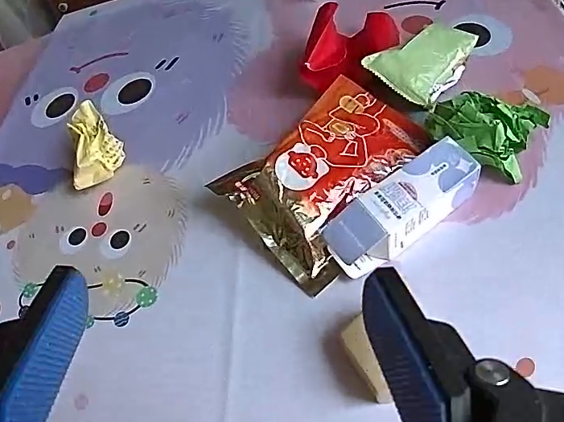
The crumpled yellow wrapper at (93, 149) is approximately 0.047 m in width.
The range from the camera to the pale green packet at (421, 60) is 0.404 m.
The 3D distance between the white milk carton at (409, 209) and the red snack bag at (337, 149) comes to 0.086 m.
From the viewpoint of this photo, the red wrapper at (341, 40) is 0.478 m away.
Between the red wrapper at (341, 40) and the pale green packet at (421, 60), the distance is 0.097 m.
